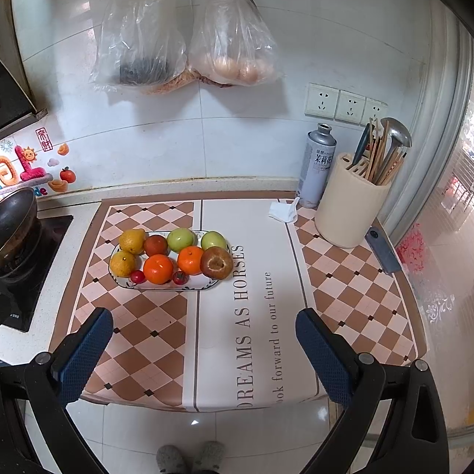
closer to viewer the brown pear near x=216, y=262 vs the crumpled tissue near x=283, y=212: brown pear
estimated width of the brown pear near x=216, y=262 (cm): 6
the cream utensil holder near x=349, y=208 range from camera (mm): 439
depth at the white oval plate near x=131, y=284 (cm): 48
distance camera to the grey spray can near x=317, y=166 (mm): 513
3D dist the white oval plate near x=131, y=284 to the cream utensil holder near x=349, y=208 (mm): 521
